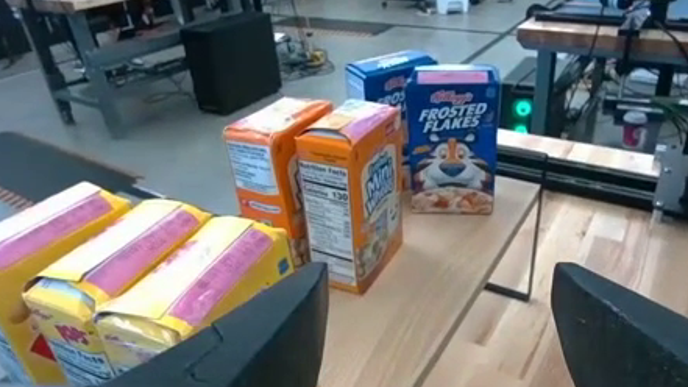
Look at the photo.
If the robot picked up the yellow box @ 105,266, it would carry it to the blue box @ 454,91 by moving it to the right in the frame.
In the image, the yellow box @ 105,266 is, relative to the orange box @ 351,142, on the left.
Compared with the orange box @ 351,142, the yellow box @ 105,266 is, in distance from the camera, closer.
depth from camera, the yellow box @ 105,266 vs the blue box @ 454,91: closer
